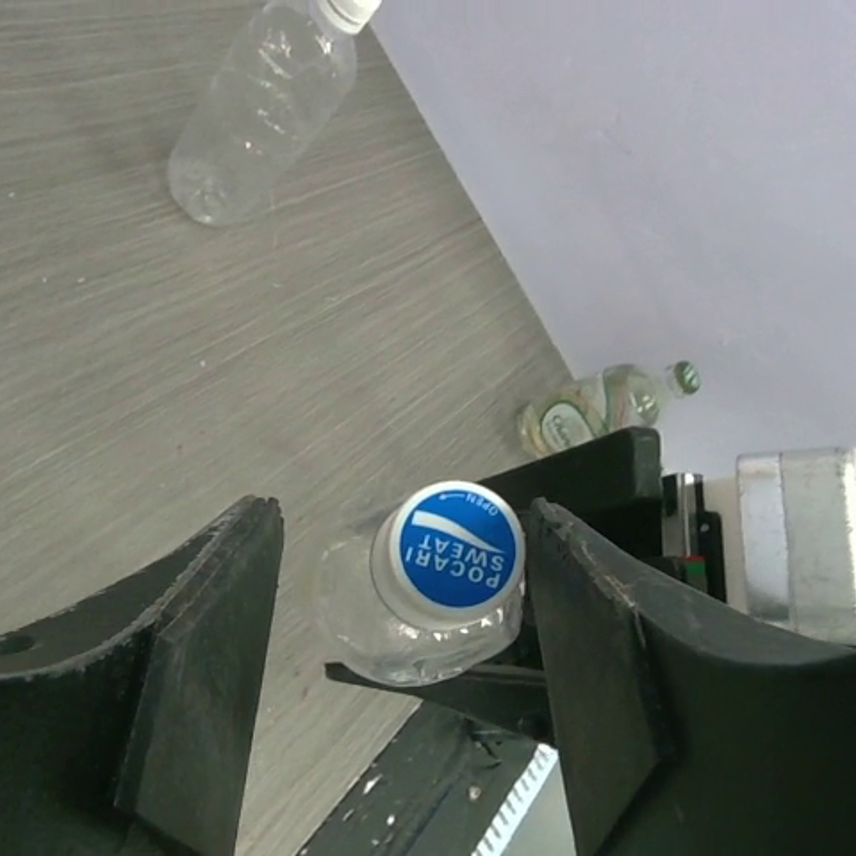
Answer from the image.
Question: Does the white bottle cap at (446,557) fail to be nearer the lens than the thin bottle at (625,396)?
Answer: no

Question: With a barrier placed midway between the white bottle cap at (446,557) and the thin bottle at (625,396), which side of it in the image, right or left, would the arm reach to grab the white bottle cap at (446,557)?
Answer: left

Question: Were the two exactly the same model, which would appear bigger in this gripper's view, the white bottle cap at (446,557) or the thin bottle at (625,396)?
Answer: the white bottle cap

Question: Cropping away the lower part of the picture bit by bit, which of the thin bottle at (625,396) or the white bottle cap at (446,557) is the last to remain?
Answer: the thin bottle

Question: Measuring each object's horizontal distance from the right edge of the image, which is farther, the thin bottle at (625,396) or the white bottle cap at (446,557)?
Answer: the white bottle cap

